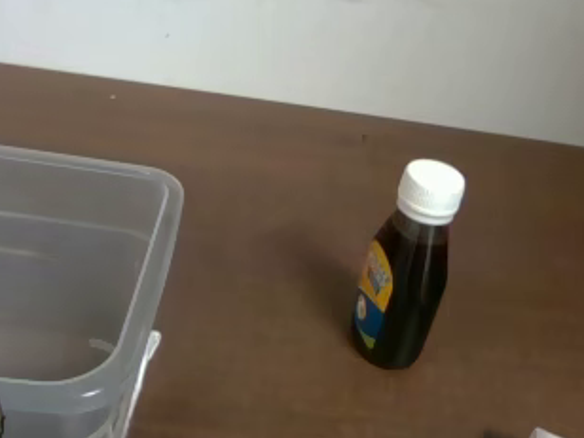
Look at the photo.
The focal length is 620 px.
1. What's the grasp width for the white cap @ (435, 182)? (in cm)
Roughly 2.9 cm.
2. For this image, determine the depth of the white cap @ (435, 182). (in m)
Roughly 0.294 m.
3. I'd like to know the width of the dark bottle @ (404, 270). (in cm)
Roughly 4.0 cm.
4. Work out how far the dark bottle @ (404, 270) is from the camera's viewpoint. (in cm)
Roughly 30.8 cm.
